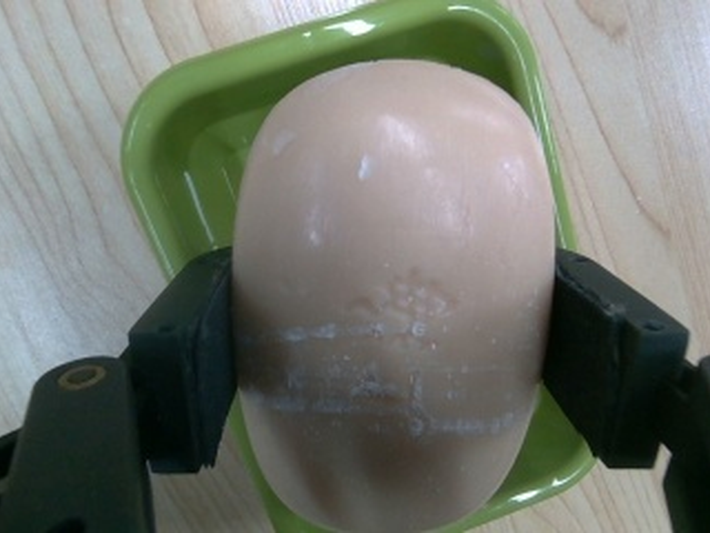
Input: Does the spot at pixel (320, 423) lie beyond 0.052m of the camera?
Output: Yes.
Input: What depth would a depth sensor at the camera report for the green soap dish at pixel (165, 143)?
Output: ~0.104m.
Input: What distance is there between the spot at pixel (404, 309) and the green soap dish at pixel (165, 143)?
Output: ~0.065m.
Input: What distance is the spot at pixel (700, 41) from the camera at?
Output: ~0.149m.
